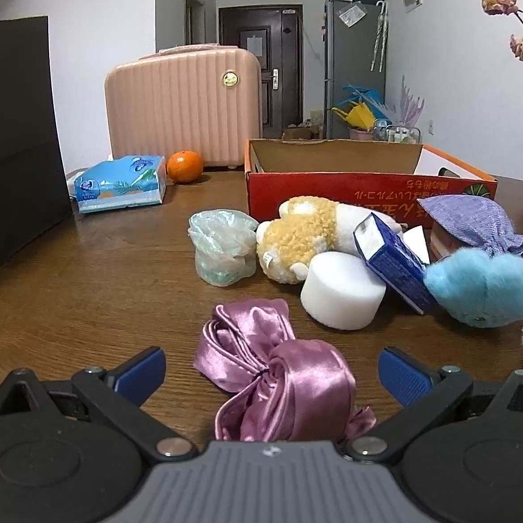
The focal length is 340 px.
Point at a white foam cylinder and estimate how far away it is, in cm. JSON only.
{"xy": [341, 294], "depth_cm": 22.1}
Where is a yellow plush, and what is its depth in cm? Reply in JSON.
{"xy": [314, 225], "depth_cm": 27.7}
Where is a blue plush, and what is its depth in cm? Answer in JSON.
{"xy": [482, 290], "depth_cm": 19.0}
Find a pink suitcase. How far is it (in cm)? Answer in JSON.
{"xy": [189, 96], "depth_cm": 54.0}
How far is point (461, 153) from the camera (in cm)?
140.5
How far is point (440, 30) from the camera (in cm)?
137.5
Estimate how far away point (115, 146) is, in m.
0.586
